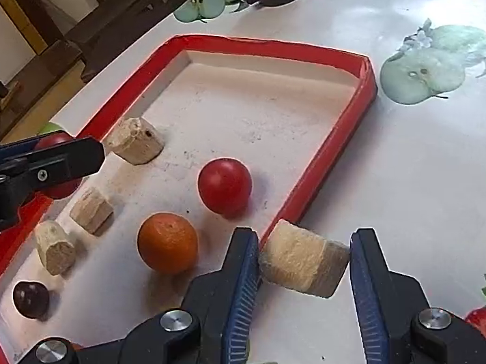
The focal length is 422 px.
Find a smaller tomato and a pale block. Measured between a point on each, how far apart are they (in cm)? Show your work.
Smaller tomato: pixel (226, 186), depth ≈ 23.2 cm
Pale block: pixel (304, 267), depth ≈ 11.2 cm
Gap in the image plane ≈ 4.3 cm
Depth gap = 23.2 - 11.2 = 12.0 cm
Distance = sqrt(gap in the image plane^2 + depth gap^2) = sqrt(4.3^2 + 12.0^2) = 12.7 cm
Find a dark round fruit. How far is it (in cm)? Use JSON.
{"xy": [31, 299], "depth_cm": 22.4}
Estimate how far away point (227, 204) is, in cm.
23.4
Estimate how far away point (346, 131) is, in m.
0.24
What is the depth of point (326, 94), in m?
0.29
